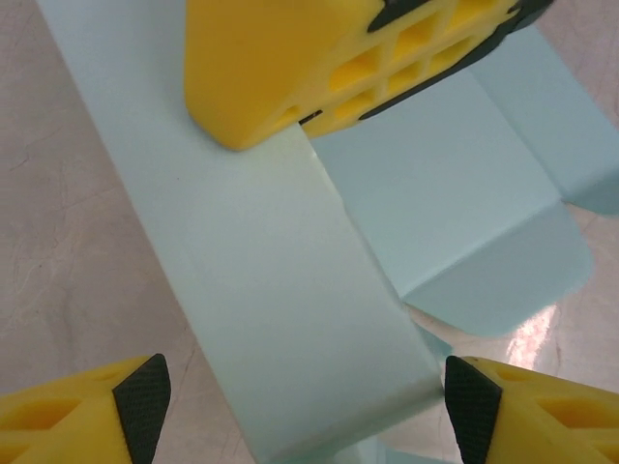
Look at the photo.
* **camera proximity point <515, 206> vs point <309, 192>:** Point <309, 192>.
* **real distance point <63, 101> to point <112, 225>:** 72 millimeters.
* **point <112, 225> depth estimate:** 177 millimeters.
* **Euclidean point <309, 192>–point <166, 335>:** 124 millimeters.
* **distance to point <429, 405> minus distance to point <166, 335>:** -95 millimeters.
